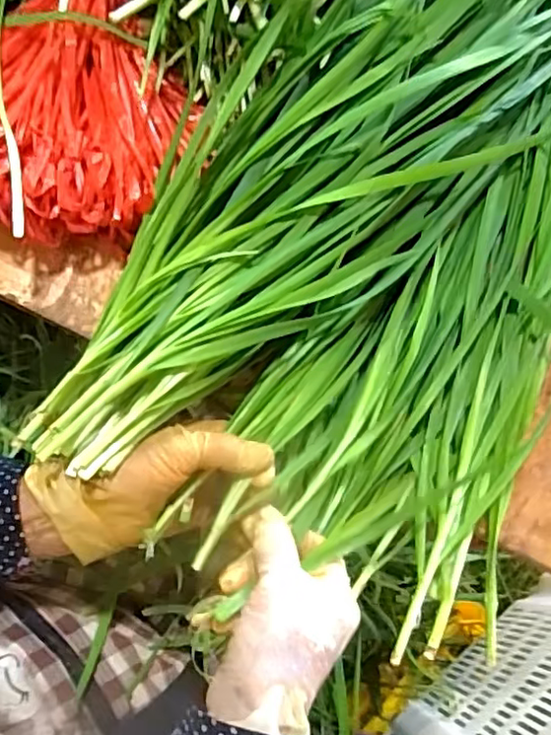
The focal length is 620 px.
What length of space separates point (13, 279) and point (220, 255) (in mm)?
142

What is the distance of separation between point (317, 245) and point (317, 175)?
0.150 feet

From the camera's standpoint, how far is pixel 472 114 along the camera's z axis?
0.435 meters

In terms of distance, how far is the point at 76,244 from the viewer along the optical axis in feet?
1.350

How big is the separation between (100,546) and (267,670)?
0.409 feet

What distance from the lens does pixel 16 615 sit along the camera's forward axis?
1.242 ft

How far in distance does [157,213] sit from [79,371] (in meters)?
0.111

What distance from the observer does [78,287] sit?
40.7 centimetres

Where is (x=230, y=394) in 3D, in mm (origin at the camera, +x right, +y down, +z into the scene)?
(-33, 23, 401)

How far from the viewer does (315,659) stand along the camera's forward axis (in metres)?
0.287

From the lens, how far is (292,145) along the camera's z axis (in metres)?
0.400

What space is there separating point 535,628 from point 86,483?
1.983ft

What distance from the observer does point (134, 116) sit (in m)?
0.410

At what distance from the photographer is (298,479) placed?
1.246ft

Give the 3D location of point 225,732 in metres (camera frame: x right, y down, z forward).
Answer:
(-0.025, 0.168, 0.259)

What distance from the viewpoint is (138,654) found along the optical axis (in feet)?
1.368

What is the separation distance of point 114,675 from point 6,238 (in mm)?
301

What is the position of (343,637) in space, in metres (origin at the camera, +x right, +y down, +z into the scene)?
(0.032, 0.141, 0.303)
